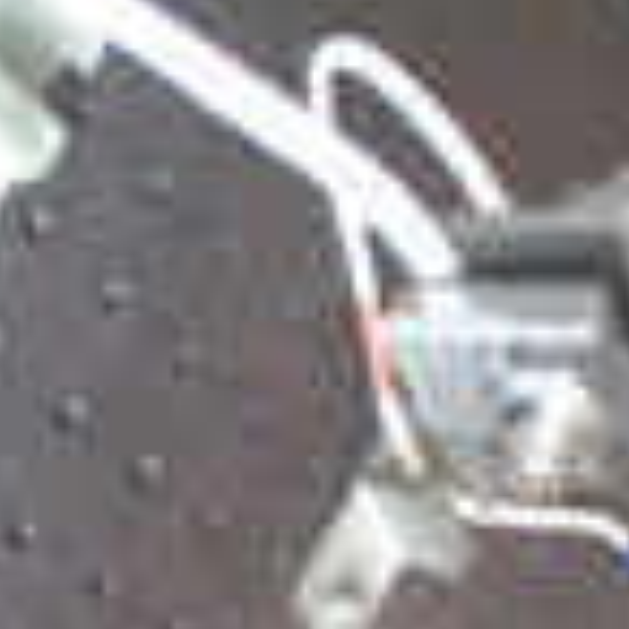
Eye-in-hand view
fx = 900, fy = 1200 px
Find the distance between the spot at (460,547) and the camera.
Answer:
27.0 centimetres.
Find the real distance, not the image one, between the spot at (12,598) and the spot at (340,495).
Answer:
10.6 centimetres.
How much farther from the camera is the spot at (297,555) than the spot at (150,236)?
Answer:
3.5 centimetres.
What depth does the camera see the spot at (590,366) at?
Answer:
11.2 centimetres.
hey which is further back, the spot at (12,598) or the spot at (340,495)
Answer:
The spot at (340,495).
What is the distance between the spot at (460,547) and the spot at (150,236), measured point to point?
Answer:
11.8 centimetres.
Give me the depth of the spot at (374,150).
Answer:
28.1 centimetres.
